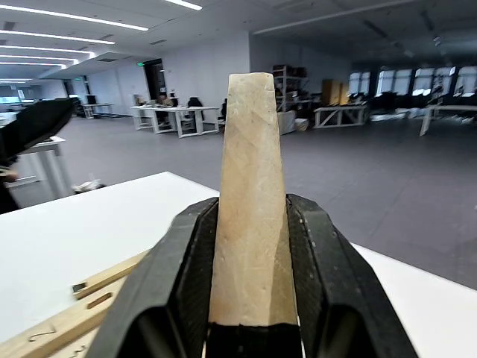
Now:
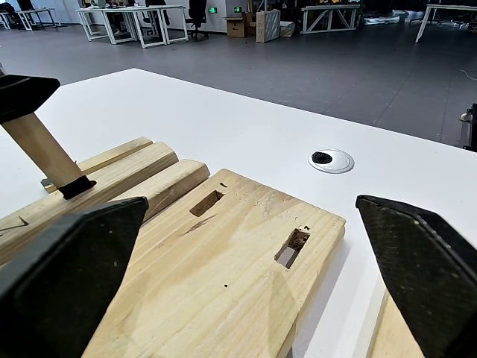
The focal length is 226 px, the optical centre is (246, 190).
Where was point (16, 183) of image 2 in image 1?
[52, 282]
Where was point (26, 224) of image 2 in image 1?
[54, 331]
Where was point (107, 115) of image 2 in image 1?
[135, 218]
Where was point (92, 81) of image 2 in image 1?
[131, 182]
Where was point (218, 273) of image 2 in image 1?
out of view
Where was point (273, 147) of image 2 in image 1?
hidden
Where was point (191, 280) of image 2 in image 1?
out of view
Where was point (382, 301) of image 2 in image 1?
out of view
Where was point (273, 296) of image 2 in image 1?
out of view
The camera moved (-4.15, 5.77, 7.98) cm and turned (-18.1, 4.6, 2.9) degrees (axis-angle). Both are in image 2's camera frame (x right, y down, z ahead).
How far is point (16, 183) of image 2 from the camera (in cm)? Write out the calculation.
Same point in image 1: (52, 282)
Lens distortion: small
Corrected for the turn = (52, 282) rotated by (18.1, -4.6, -2.9) degrees = (39, 219)
Parallax in y = 219 − 183 = 36 px
Pixels from centre = 219 − 190 = 29 px
Depth = (focal length × move down − pixels from centre × move ahead) / parallax = (226 × 5.77 − 29 × 7.98) / 36 = (1304.02 − 231.42) / 36 = 1072.6 / 36 = 29.8 cm
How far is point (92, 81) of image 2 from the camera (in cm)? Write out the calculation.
Same point in image 1: (131, 182)
Lens distortion: small
Corrected for the turn = (131, 182) rotated by (18.1, -4.6, -2.9) degrees = (97, 112)
Parallax in y = 112 − 81 = 31 px
Pixels from centre = 112 − 190 = -78 px
Depth = (focal length × move down − pixels from centre × move ahead) / parallax = (226 × 5.77 − (-78) × 7.98) / 31 = (1304.02 − (-622.44)) / 31 = 1926.46 / 31 = 62.1 cm
